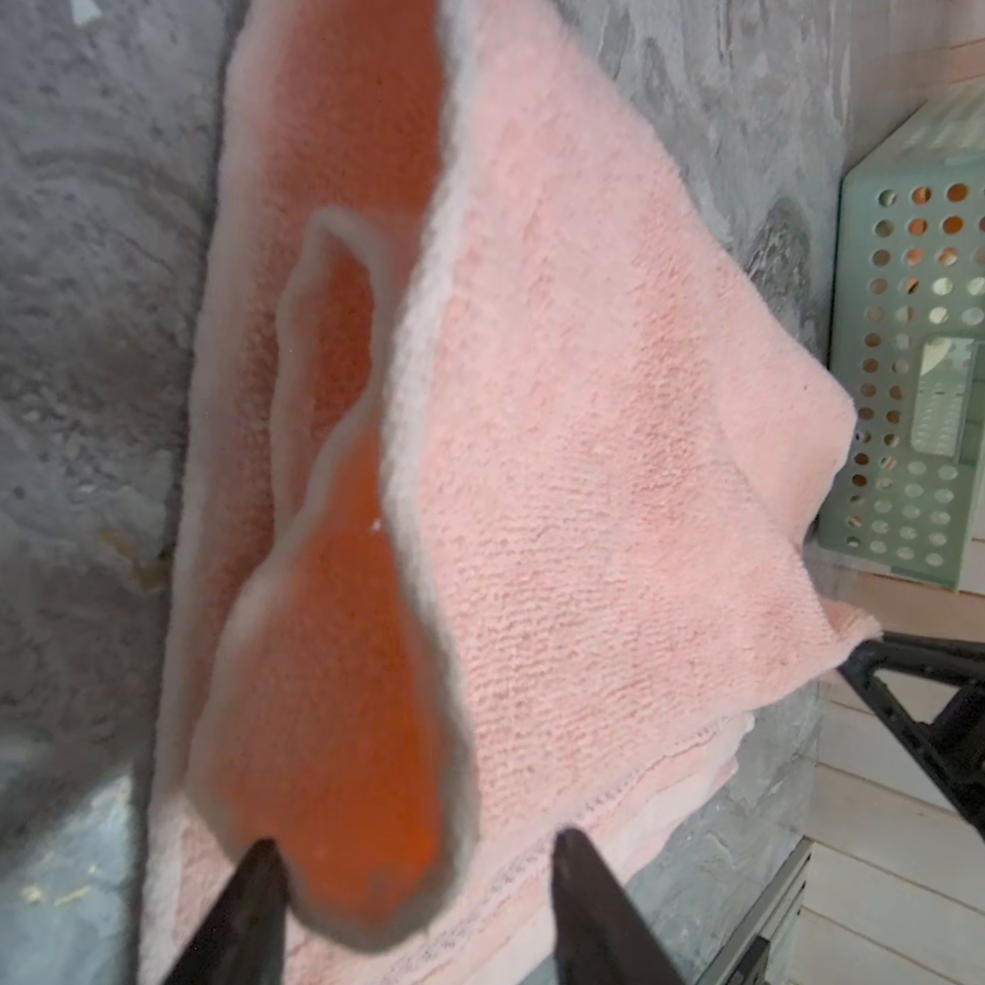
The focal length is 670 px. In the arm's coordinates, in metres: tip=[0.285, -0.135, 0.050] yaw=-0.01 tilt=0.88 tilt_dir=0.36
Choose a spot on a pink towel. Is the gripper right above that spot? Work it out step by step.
Pink towel: pixel (520, 430)
Where the gripper would land: (412, 873)
Gap right in the image ≈ 0.045 m
Gap up in the image ≈ 0.053 m
Image right, in the arm's axes = (cos(yaw), sin(yaw)) = (cos(-0.01), sin(-0.01)) = (1.000, -0.010)
Image up, in the arm's axes = (-sin(yaw), cos(yaw)) = (0.010, 1.000)
Move = gap right × image right + gap up × image up = 0.045 × (1.000, -0.010) + 0.053 × (0.010, 1.000) = (0.046, 0.053) m
Target = tip + move = (0.285, -0.135) + (0.046, 0.053) = (0.331, -0.082) m
Length of the move = √(0.046² + 0.053²) = 0.070 m
Lined up (within 0.02 m)? 0.070 ≥ 0.02, so no
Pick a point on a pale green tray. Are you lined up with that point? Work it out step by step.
Pale green tray: pixel (945, 189)
Where the gripper would land: (412, 873)
Gap right in the image ≈ 0.388 m
Gap up in the image ≈ 0.142 m
Image right, in the arm's axes = (cos(yaw), sin(yaw)) = (cos(-0.01), sin(-0.01)) = (1.000, -0.010)
Image up, in the arm's axes = (-sin(yaw), cos(yaw)) = (0.010, 1.000)
Move = gap right × image right + gap up × image up = 0.388 × (1.000, -0.010) + 0.142 × (0.010, 1.000) = (0.389, 0.138) m
Target = tip + move = (0.285, -0.135) + (0.389, 0.138) = (0.674, 0.003) m
Length of the move = √(0.389² + 0.138²) = 0.413 m
Lined up (within 0.02 m)? 0.413 ≥ 0.02, so no
